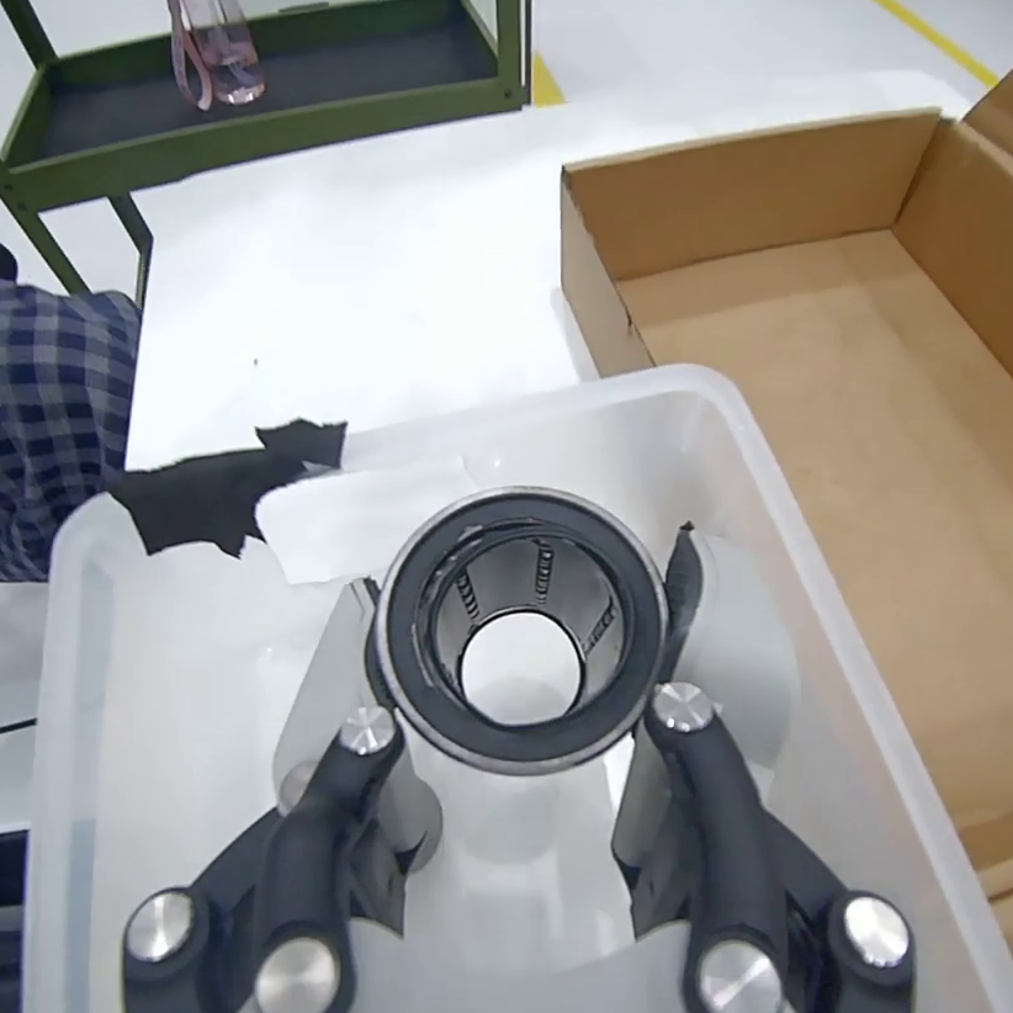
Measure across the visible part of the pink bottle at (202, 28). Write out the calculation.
Real size ~ 9.8 cm
Edge pixels: (173, 36), (245, 18)
Apparent size = sqrt((245 - 173)**2 + (36 - 18)**2) = 74 px
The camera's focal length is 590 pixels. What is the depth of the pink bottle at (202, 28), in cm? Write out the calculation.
Depth = focal length * real size / apparent size = 590 * 9.8 / 74 = 78.1 cm
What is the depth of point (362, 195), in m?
0.381
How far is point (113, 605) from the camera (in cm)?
16.6
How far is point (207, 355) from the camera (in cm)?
32.1
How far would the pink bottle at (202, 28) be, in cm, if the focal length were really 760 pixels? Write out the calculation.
Depth = focal length * real size / apparent size = 760 * 9.8 / 74 = 100.6 cm
